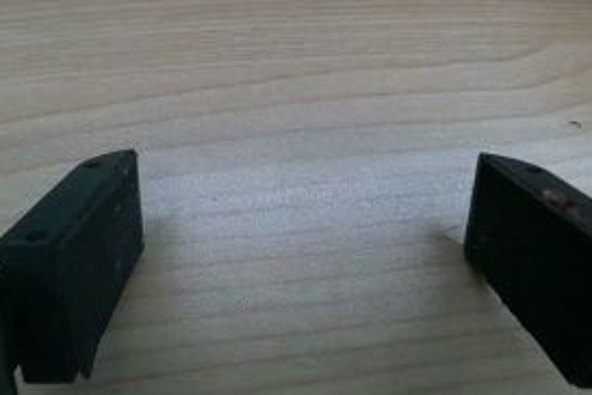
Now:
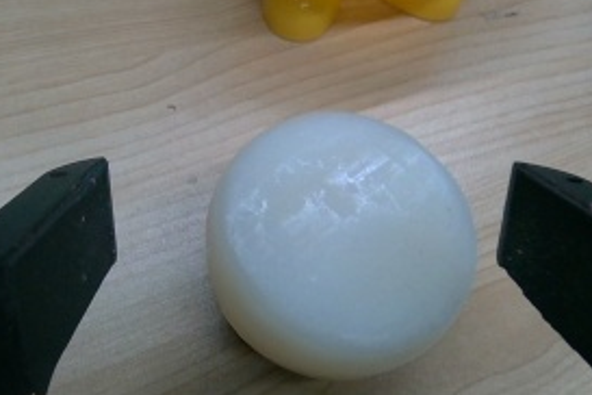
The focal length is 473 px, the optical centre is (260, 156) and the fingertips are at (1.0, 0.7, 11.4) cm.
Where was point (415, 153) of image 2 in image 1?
out of view
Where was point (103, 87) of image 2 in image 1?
[476, 80]
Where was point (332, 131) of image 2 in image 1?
out of view
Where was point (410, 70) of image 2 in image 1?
out of view
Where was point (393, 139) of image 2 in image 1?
out of view
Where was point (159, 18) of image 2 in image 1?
out of view
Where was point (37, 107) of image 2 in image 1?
[394, 91]
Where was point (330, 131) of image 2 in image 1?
out of view
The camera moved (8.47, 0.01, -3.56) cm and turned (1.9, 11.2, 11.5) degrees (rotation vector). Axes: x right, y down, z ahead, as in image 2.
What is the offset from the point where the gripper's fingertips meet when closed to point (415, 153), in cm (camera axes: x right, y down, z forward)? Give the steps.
In image 1: out of view, so can't triangulate
Depth ≈ 11.9 cm
Right of the camera = (x - centre x) * depth / focal length = (415 - 260) * 11.9 / 473 = 3.9 cm
Down from the camera = (y - centre y) * depth / focal length = (153 - 156) * 11.9 / 473 = -0.1 cm
Offset = (right, down, depth) - fingertips = (3.9, -0.1, 11.9) - (1.0, 0.7, 11.4) = (2.9, -0.8, 0.5) cm
Would closing now pinch that exact spot? maybe
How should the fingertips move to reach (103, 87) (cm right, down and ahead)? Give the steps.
In image 1: (476, 80)
Lens distortion: small
With the camera's turn undone = (476, 80) rotated by (-1.9, -11.2, -11.5) degrees = (356, 70)
Shift in x = 356 - 103 = 253 px
Pixels from centre = 356 - 260 = 96 px
Depth = (focal length * move right - pixels from centre * move ahead) / shift = (473 * 8.47 - 96 * (-3.56)) / 253 = (4006.31 - (-341.76)) / 253 = 4348.07 / 253 = 17.2 cm
Right of the camera = (x - centre x) * depth / focal length = (103 - 260) * 17.2 / 473 = -5.7 cm
Down from the camera = (y - centre y) * depth / focal length = (87 - 156) * 17.2 / 473 = -2.5 cm
Offset = (right, down, depth) - fingertips = (-5.7, -2.5, 17.2) - (1.0, 0.7, 11.4) = (-6.7, -3.2, 5.8) cm
Would closing now pinch that exact spot? no
